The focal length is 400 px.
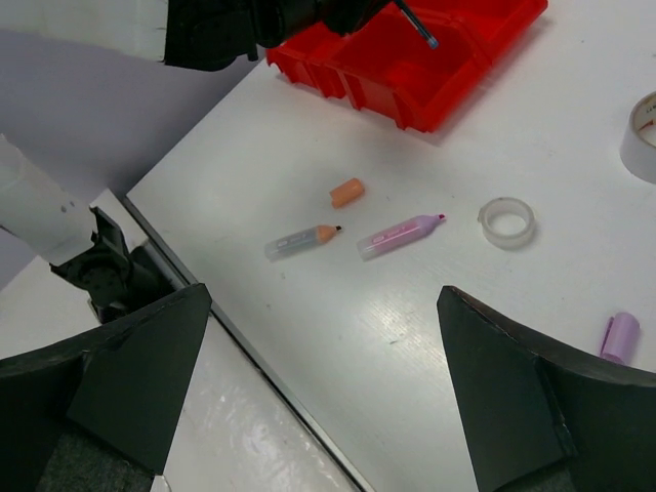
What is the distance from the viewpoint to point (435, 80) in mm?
557

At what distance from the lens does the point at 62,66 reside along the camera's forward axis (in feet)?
1.959

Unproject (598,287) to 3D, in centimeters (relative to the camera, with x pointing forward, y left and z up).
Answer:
(35.8, -23.5, -4.0)

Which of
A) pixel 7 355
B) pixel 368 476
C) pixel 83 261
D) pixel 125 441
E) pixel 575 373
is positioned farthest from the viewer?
pixel 7 355

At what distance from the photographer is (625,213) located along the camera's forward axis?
1.246 ft

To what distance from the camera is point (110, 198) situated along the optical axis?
0.712 meters

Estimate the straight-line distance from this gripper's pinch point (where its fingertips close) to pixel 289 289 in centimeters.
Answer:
33.8

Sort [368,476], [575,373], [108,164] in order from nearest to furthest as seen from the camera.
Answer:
[575,373]
[368,476]
[108,164]

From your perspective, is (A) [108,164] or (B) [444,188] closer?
(B) [444,188]

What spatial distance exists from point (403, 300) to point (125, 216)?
50.0 cm

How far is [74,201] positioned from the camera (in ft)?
1.384

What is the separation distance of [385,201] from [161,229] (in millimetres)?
362

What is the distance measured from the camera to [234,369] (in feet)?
1.476

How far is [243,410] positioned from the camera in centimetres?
42.3

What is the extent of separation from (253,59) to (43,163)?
1.613ft

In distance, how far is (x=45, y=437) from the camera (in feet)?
0.223

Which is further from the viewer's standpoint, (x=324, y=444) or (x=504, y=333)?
(x=324, y=444)

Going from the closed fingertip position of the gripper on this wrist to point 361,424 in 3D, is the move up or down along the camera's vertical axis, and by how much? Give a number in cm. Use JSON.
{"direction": "down", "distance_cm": 15.2}

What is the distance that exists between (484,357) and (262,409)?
1.192 ft

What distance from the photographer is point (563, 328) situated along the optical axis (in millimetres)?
353

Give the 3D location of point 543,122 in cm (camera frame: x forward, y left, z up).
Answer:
(46.3, -24.0, 14.0)

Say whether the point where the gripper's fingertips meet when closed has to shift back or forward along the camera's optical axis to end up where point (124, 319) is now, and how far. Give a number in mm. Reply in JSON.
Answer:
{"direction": "back", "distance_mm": 44}

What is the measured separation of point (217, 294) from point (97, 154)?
382 mm

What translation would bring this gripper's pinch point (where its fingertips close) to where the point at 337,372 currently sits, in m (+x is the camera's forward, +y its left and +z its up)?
(0.262, -0.007, -0.113)

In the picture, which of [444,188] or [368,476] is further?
[444,188]

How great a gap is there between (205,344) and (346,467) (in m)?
0.220

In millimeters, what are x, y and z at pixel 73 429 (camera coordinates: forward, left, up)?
(75, 50, -35)
